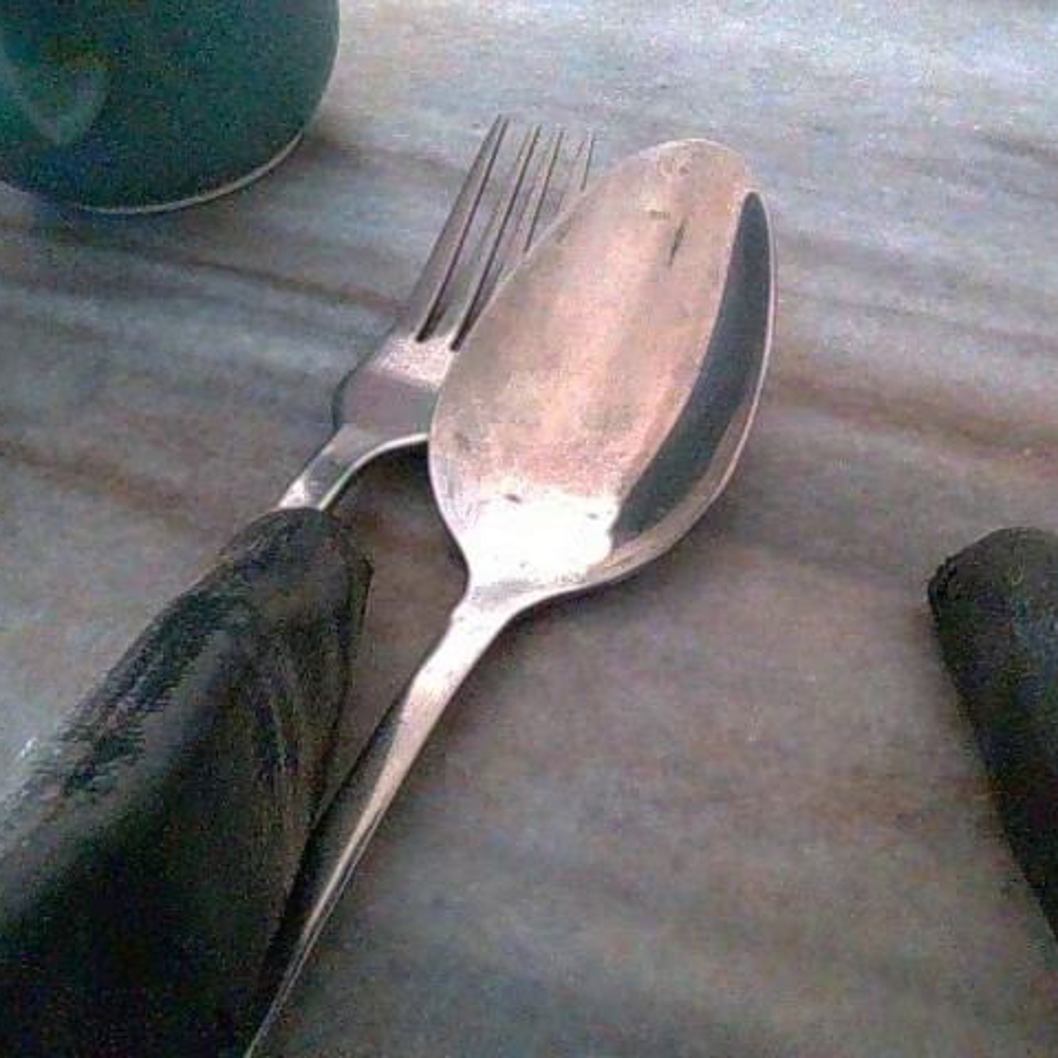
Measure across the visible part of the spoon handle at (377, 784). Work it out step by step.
Actual size: about 4.2 cm
Edge pixels: (271, 964), (488, 598)
Size in the image = sqrt((488 - 271)^2 + (964 - 598)^2) = 425 px
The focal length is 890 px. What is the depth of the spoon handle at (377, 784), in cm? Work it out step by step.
Distance = focal length * actual size / size in the image = 890 * 4.2 / 425 = 8.8 cm
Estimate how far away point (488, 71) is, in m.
0.18
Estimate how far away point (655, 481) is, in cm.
10.7
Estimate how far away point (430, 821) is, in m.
0.09
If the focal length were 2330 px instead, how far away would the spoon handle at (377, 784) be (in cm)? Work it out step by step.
Distance = focal length * actual size / size in the image = 2330 * 4.2 / 425 = 23.0 cm
